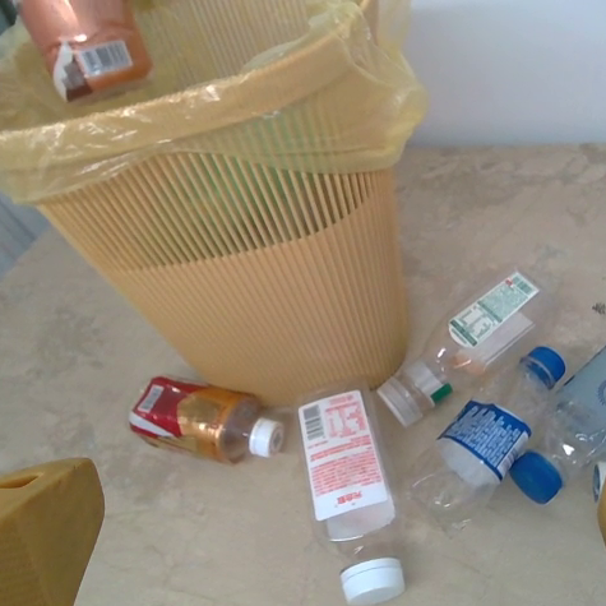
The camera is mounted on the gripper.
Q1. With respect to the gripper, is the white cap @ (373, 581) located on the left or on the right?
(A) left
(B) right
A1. B

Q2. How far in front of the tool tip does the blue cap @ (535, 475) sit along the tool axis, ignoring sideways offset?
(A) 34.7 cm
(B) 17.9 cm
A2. B

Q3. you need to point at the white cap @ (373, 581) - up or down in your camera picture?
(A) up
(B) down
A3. B

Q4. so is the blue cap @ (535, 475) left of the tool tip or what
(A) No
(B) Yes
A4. A

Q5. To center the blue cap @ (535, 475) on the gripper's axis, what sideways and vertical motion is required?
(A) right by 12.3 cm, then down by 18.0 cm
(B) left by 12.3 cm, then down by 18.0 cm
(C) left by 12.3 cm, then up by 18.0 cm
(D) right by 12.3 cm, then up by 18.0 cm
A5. A

